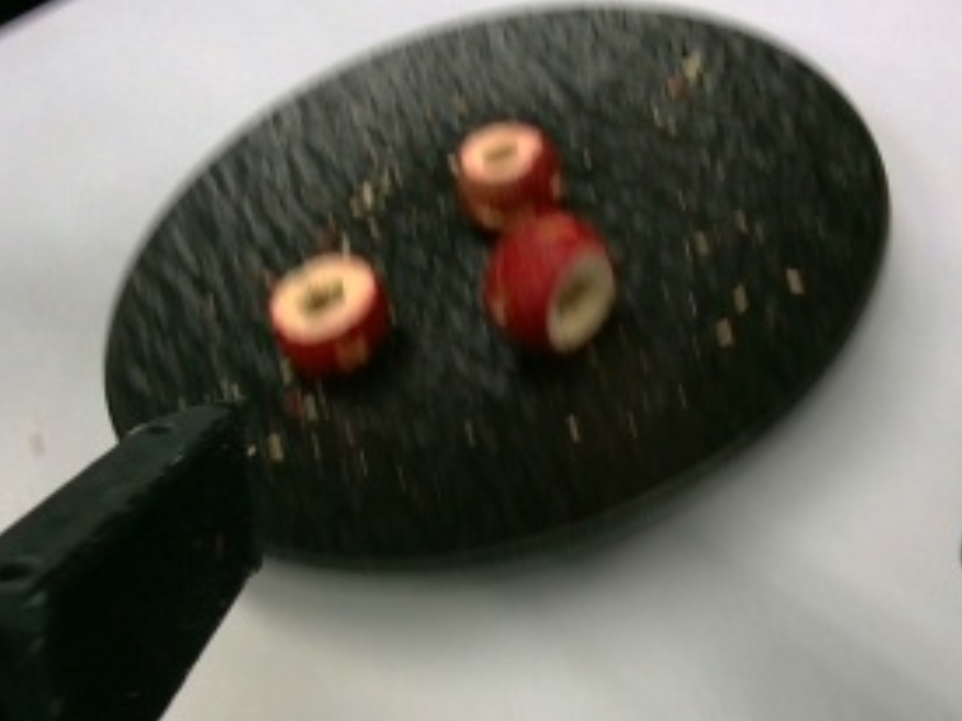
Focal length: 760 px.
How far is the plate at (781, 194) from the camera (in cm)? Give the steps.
Actual size: about 20.0 cm
Edge pixels: (113, 422), (871, 142)
Apparent size = sqrt((871 - 113)^2 + (422 - 142)^2) = 808 px
Distance from the camera = focal length * actual size / apparent size = 760 * 20.0 / 808 = 18.8 cm
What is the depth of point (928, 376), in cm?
17.1
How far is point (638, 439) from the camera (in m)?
0.155
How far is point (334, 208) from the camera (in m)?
0.242
